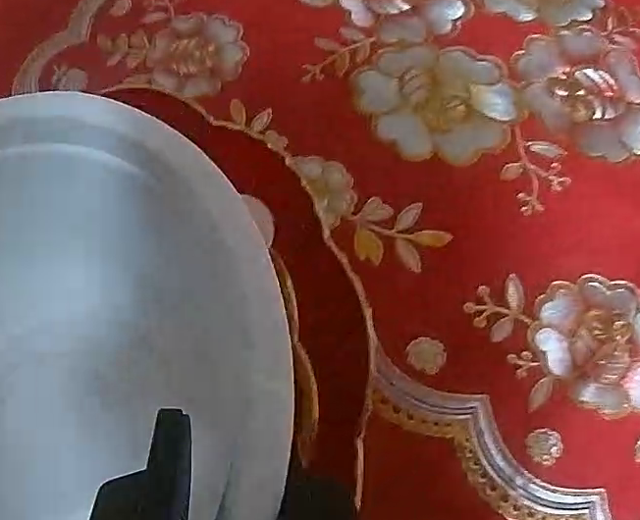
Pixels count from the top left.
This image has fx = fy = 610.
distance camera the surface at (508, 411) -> 17.7 centimetres
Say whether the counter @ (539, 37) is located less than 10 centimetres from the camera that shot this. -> No
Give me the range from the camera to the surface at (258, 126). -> 22.8 centimetres
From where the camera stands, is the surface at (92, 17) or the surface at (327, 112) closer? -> The surface at (327, 112)
